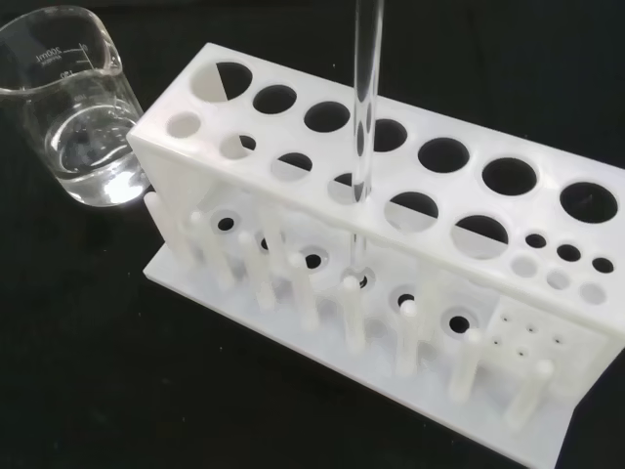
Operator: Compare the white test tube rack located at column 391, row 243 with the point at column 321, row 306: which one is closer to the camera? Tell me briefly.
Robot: I'd say the white test tube rack located at column 391, row 243.
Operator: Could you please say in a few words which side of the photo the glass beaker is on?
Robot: The left side
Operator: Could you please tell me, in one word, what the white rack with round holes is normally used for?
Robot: Holding
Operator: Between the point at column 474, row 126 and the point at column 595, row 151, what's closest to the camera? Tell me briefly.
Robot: The point at column 474, row 126 is nearer the lens.
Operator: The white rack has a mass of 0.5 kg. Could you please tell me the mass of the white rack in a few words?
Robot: 0.5 kg
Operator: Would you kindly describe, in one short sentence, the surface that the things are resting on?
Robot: The things are resting on a dark, black surface.
